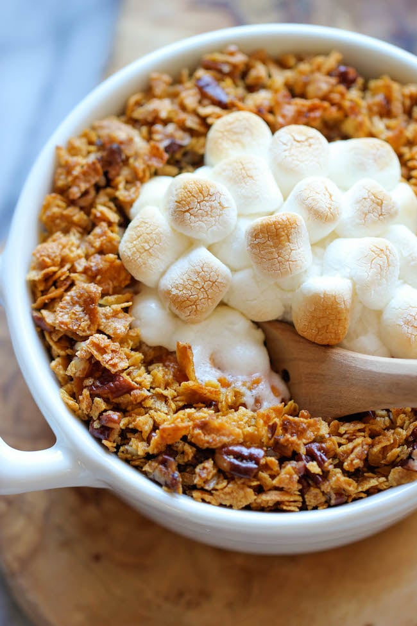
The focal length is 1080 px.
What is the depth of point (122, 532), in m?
0.45
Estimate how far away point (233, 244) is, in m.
0.43
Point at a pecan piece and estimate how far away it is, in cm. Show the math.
Location: (239, 460)
Edges: (214, 458), (260, 461)
Size in the image = √((260 − 214)² + (461 − 458)²) = 46 px
Real size ≈ 1.7 cm
Distance from the camera = focal length × real size / size in the image = 1080 × 1.7 / 46 = 39.9 cm
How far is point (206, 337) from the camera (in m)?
0.43
